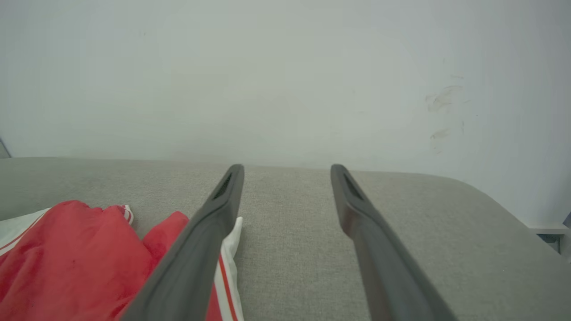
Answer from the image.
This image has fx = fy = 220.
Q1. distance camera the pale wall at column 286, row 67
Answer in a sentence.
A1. In this image, the depth of the pale wall at column 286, row 67 is roughly 0.513 meters.

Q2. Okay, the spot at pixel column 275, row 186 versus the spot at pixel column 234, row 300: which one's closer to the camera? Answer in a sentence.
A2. Of the spot at pixel column 275, row 186 and the spot at pixel column 234, row 300, the lower depth value goes to the spot at pixel column 234, row 300.

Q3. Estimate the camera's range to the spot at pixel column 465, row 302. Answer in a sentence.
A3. Judging by eye, the spot at pixel column 465, row 302 is 0.188 meters from the camera.

